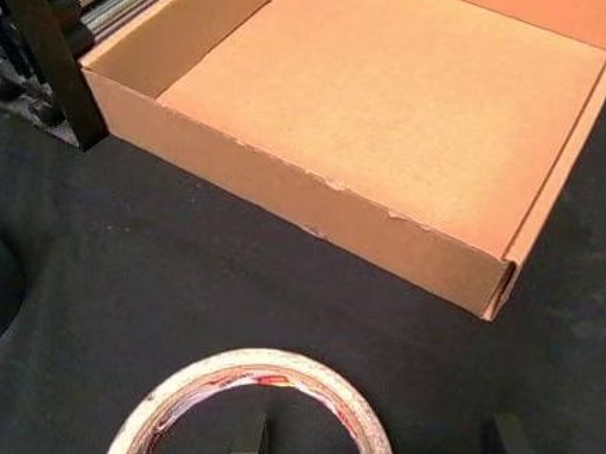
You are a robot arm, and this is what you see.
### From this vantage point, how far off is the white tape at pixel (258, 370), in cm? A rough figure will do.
20 cm

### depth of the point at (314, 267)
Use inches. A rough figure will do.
9 in

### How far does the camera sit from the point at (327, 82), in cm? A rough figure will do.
29 cm

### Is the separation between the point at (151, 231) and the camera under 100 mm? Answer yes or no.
no

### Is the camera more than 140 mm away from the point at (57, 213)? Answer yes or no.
yes

